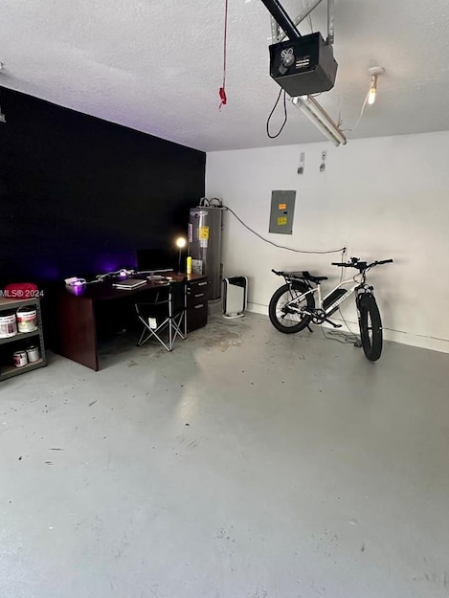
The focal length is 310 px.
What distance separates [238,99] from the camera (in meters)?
2.88

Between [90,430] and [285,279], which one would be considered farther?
[285,279]

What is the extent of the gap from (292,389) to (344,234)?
2508 millimetres

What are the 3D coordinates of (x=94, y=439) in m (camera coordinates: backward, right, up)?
(-2.13, -0.89, -0.95)

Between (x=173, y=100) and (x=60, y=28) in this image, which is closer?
(x=60, y=28)

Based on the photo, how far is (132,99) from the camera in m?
2.97

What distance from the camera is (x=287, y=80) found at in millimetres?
1553

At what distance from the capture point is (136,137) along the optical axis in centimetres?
406

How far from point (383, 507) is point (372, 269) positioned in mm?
3088

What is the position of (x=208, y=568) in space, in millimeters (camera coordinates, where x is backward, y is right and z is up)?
(-1381, -71, -1181)

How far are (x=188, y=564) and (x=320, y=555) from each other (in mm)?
606

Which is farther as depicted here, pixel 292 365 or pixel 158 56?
pixel 292 365

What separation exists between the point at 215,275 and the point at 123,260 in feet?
5.32

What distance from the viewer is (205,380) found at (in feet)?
9.65

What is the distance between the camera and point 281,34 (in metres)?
1.76

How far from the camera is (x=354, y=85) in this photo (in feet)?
8.08

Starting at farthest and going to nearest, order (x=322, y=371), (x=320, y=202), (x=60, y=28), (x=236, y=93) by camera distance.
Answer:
(x=320, y=202)
(x=322, y=371)
(x=236, y=93)
(x=60, y=28)

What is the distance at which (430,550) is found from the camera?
1496 mm

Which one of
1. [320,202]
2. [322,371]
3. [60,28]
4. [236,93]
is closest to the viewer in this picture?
[60,28]

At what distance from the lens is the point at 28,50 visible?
215cm

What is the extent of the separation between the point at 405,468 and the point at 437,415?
2.70 ft

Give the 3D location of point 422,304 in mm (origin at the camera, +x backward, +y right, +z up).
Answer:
(-3897, 2498, -64)

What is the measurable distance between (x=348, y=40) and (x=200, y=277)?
9.36 ft
